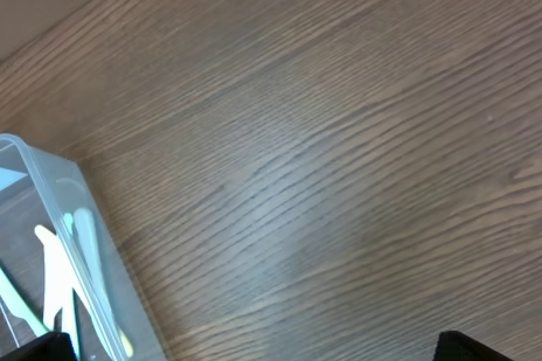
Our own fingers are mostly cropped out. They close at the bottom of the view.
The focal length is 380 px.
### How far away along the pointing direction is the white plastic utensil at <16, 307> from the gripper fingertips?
10.5 inches

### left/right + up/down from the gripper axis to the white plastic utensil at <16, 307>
left 10.4 inches; down 8.2 inches

